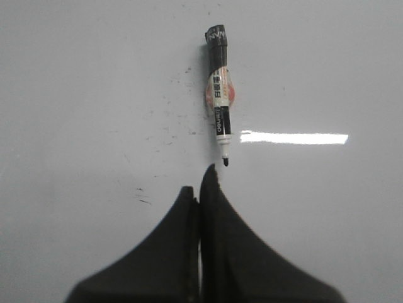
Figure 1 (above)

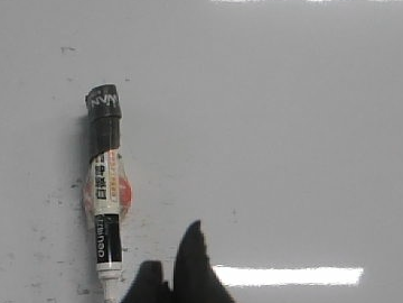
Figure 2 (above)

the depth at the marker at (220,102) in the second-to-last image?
Roughly 29.8 cm.
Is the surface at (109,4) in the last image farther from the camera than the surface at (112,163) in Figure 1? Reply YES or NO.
YES.
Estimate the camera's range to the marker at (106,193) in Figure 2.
Roughly 32.0 cm.
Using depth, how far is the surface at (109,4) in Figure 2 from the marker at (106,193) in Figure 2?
Roughly 14.0 cm.
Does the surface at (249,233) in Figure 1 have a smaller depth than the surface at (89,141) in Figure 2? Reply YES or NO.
YES.
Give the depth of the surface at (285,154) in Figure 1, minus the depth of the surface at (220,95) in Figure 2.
-5.4 cm.
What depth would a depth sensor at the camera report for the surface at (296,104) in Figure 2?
Roughly 37.4 cm.
